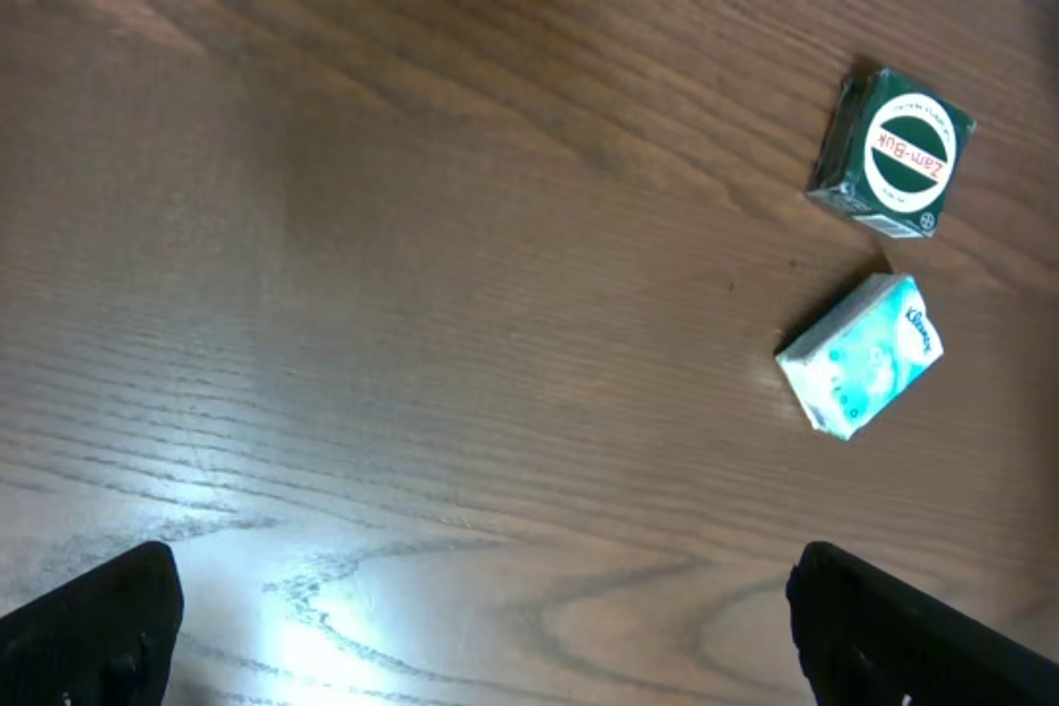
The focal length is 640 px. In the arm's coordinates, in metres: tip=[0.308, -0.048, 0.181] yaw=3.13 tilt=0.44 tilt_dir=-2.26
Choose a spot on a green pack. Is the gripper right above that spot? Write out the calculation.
Green pack: at (887, 169)
Spot straight below the gripper: (350, 381)
Gap right in the image: about 0.255 m
Gap up in the image: about 0.101 m
Image right, in the arm's axes = (cos(yaw), sin(yaw)) = (cos(3.13), sin(3.13)) = (-1.000, 0.012)
Image up, in the arm's axes = (-sin(yaw), cos(yaw)) = (-0.012, -1.000)
Move = gap right * image right + gap up * image up = 0.255 * (-1.000, 0.012) + 0.101 * (-0.012, -1.000) = (-0.256, -0.098) m
Goal = tip + move = (0.308, -0.048) + (-0.256, -0.098) = (0.052, -0.146) m
Length of the move = sqrt((-0.256)^2 + (-0.098)^2) = 0.274 m
Lined up (within 0.02 m)? 0.274 >= 0.02, so no
